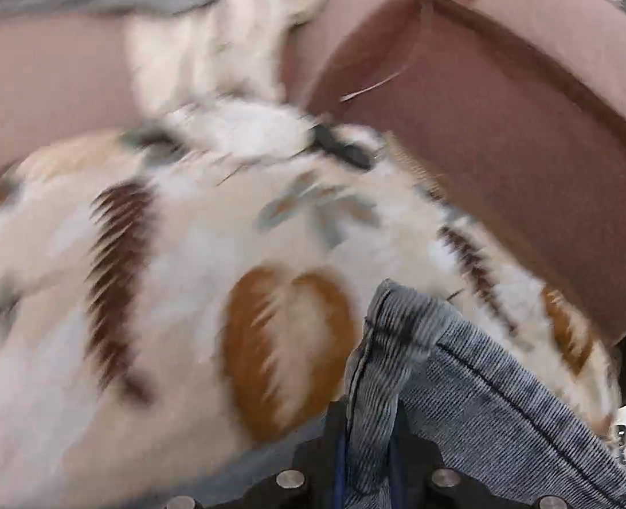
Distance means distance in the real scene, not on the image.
Estimate the distance that separates the spot at pixel 523,91 and the spot at pixel 171,408. No need to be exact. Spell it out. six hundred fifty-six millimetres
Which of these two is further from the camera: the spot at pixel 405,477, the spot at pixel 533,40? the spot at pixel 533,40
Depth to the spot at pixel 473,219, please. No need to be exact. Spell it out. five hundred seven millimetres
When you look at this photo, can you tell me which of the two, the spot at pixel 171,408 or the spot at pixel 293,391, is positioned farther away from the camera that took it? the spot at pixel 293,391
depth check: the spot at pixel 277,54 vs the spot at pixel 523,91, which is farther the spot at pixel 523,91
What is the Euclidean distance between the spot at pixel 293,391 and the spot at pixel 533,40? No need to be exact. Spell it out. six hundred thirty millimetres
Estimate the real-world distance between the spot at pixel 405,477 and the spot at pixel 277,54. No need to be exact. Spell it out. four hundred sixty-six millimetres
